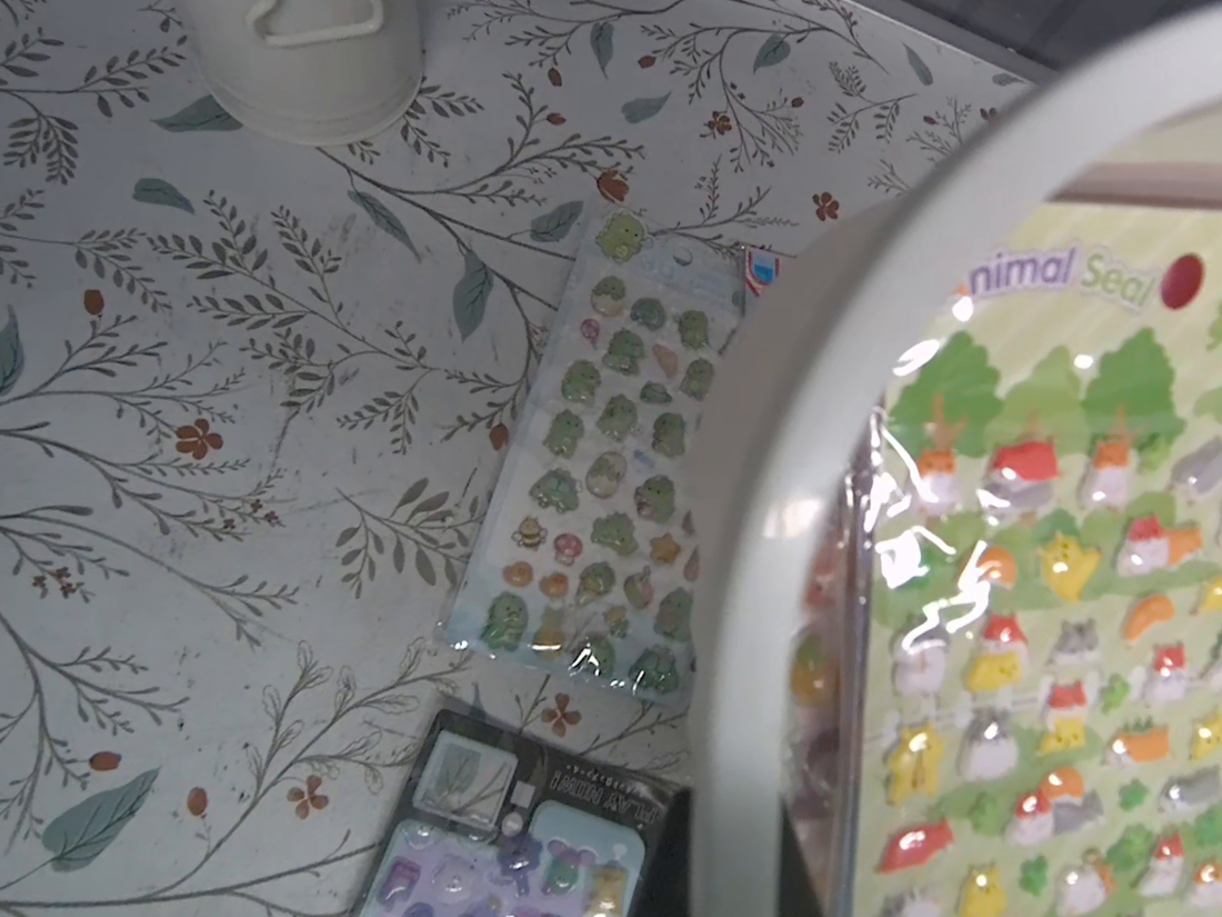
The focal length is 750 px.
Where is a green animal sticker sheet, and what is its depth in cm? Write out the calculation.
Position in the image: (584, 564)
Opposite edges: (563, 673), (688, 240)
Size in pixels = sqrt((688 - 563)^2 + (673 - 240)^2) = 451 px
Real size: about 19.5 cm
Depth = focal length * real size / size in pixels = 750 * 19.5 / 451 = 32.4 cm
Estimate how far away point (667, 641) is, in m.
0.305
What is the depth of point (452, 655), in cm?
28.3
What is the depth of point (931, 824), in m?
0.119
